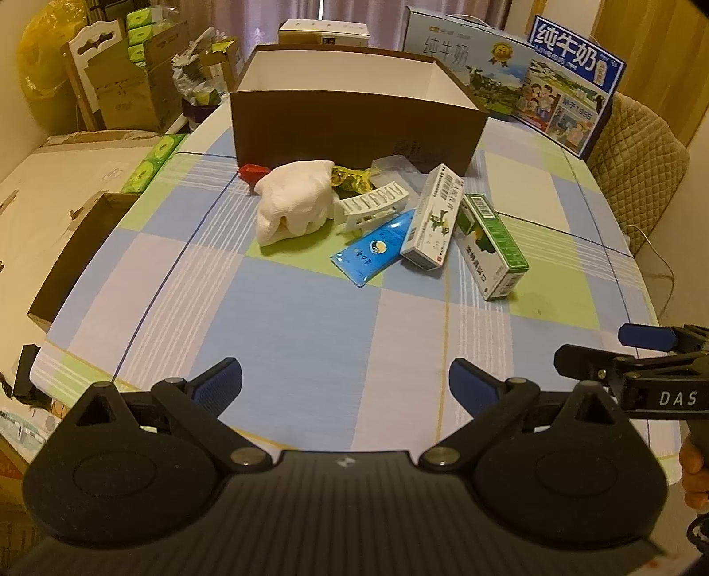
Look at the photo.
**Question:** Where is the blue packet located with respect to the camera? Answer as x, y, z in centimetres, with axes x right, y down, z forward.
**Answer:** (2.8, -3.1, 35.3)

